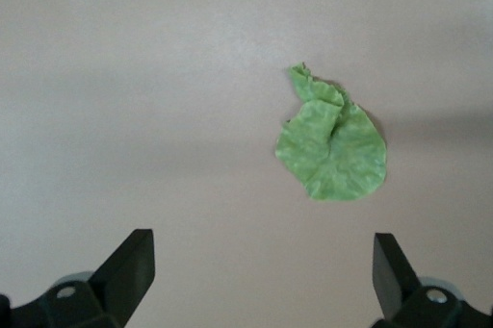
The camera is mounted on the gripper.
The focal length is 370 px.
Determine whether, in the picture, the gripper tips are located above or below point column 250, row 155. below
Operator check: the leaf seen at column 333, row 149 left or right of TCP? right
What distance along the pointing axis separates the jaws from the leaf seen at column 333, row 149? around 0.219 metres
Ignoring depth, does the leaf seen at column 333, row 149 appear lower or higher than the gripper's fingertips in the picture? higher
